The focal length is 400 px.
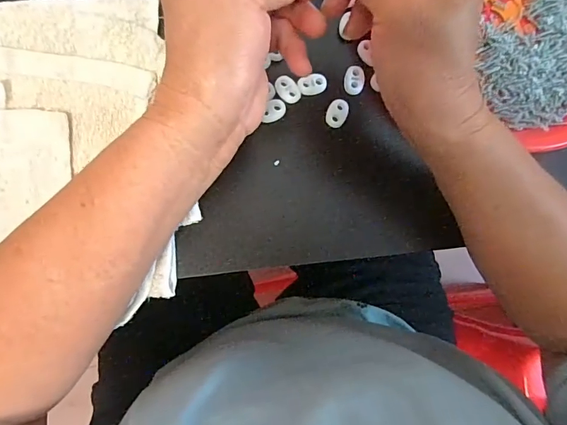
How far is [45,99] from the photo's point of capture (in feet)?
0.888

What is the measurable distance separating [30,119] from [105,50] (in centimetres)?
6.9

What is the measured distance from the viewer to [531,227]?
0.249 meters

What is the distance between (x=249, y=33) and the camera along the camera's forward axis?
0.626 feet

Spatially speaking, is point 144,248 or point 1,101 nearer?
point 144,248

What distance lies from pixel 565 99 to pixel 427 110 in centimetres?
19.0

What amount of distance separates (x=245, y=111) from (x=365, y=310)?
12.44 inches

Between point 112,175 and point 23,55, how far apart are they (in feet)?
0.472

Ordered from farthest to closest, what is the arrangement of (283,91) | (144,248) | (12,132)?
(283,91) > (12,132) > (144,248)

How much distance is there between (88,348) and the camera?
0.231 meters

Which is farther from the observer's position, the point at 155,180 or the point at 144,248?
the point at 144,248

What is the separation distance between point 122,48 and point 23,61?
6.4 cm

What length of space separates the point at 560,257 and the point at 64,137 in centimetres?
32.8

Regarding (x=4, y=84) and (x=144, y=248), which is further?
(x=4, y=84)

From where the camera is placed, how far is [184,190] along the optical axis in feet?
0.710

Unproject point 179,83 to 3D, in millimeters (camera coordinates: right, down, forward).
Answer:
(-51, -62, 194)

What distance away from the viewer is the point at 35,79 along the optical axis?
0.272 metres

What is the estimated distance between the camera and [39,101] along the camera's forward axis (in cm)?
26.9

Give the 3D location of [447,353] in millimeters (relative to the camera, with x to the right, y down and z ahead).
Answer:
(145, 125, 361)

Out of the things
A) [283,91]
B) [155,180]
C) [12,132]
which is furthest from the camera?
[283,91]

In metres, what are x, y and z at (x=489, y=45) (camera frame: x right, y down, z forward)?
(0.167, -0.136, 0.330)

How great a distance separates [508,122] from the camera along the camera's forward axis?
0.325m

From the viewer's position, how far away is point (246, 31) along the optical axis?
0.189 meters
